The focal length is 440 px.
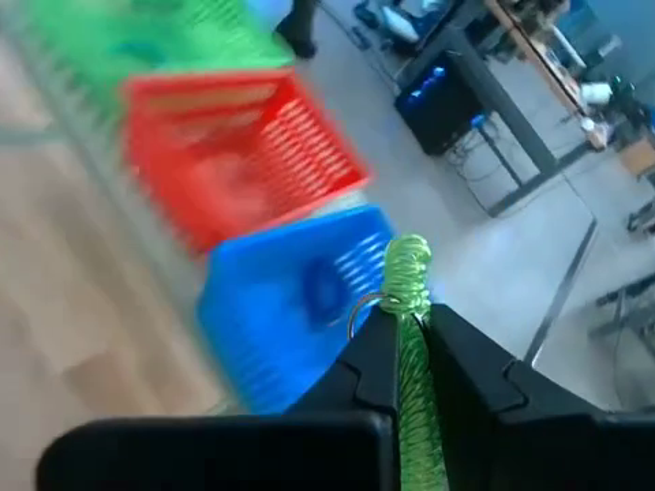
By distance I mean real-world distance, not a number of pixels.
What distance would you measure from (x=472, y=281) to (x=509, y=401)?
2.157m

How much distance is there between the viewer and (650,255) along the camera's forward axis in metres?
3.519

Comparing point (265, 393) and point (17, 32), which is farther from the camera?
point (17, 32)

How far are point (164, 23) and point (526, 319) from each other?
89.94 inches

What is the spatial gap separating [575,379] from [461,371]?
2.469m

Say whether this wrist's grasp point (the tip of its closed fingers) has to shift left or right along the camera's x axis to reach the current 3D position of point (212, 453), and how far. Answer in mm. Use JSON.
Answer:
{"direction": "left", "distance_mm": 32}

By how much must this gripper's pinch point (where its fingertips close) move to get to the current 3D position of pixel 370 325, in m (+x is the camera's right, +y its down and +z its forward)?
(-0.014, -0.002, -0.016)

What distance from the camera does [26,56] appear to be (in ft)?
0.986

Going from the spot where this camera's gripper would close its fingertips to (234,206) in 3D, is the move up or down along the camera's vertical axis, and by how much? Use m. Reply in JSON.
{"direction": "up", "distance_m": 0.047}

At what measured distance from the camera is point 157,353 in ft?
1.288

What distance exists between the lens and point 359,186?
34.5 cm

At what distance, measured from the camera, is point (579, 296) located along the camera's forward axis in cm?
261.2

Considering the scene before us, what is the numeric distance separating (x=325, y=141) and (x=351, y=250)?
0.306ft

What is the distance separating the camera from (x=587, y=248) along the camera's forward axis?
10.342 ft

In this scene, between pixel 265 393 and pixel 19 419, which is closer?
pixel 265 393

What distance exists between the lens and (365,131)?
2247 mm

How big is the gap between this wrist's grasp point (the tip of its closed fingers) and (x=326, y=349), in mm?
209

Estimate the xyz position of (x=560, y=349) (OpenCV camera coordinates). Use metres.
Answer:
(1.211, 0.545, 2.155)

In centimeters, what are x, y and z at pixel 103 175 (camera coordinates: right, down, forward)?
(-13.8, -4.4, 28.7)

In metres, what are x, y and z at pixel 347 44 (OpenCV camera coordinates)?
(0.125, -1.207, 2.620)

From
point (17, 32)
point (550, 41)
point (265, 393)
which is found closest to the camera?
point (265, 393)

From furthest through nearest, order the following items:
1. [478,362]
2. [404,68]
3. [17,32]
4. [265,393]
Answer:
[404,68] > [17,32] > [265,393] > [478,362]

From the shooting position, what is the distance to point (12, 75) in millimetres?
444

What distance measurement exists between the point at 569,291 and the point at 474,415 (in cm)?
299.0

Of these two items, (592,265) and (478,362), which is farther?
(592,265)

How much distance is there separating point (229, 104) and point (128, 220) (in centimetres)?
11.8

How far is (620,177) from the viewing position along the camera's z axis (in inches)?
137.92
